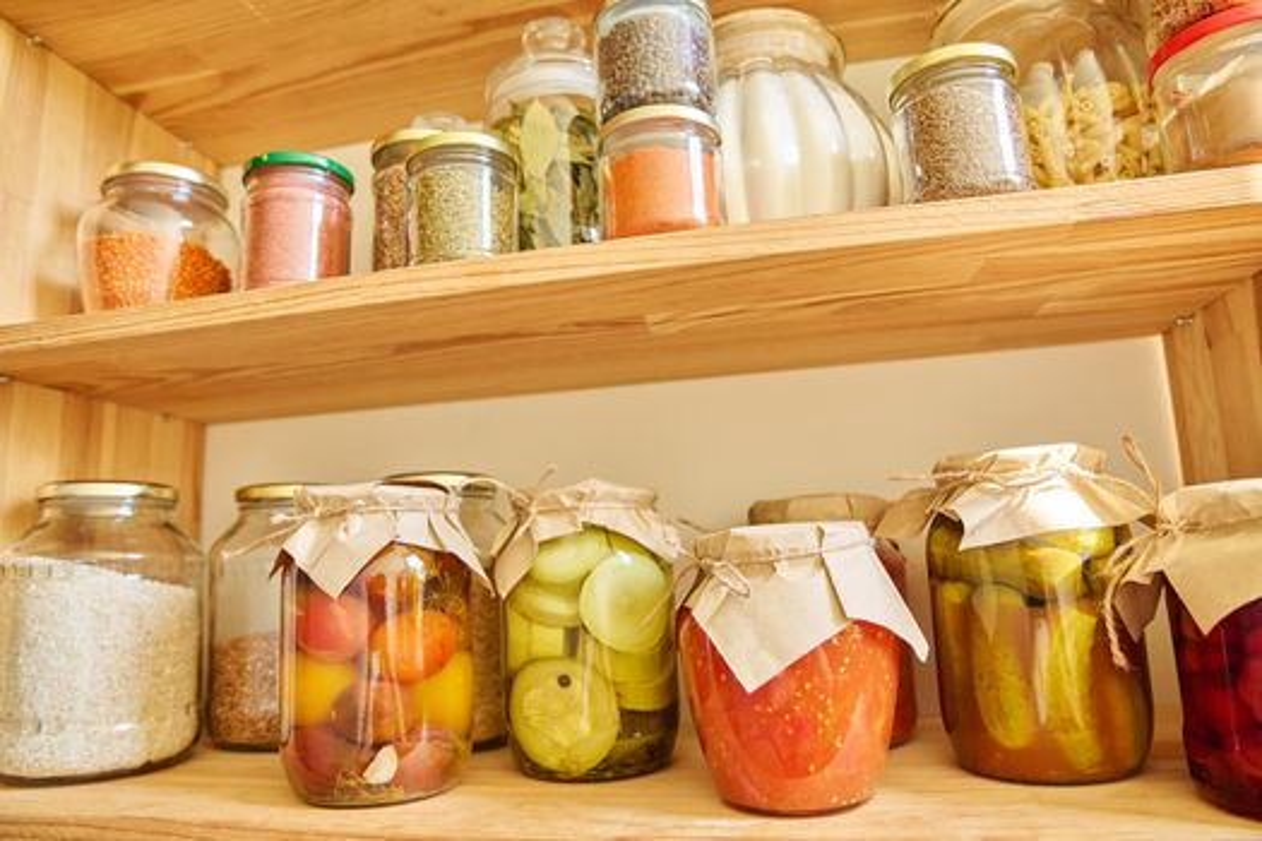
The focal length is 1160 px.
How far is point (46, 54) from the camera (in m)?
0.800
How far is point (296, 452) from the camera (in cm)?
89.2
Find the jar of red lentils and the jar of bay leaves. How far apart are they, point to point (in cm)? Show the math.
Jar of red lentils: pixel (157, 239), depth ≈ 74.6 cm
Jar of bay leaves: pixel (551, 133), depth ≈ 71.7 cm
Offset in the image plane ≈ 26.3 cm
Depth offset = 74.6 - 71.7 = 2.9 cm
Total distance = √(offset in the image plane² + depth offset²) = √(26.3² + 2.9²) = 26.5 cm
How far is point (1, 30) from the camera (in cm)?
76.6
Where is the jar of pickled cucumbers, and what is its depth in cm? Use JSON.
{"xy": [1032, 613], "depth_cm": 59.3}
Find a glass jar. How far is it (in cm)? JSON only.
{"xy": [248, 623], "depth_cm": 75.8}
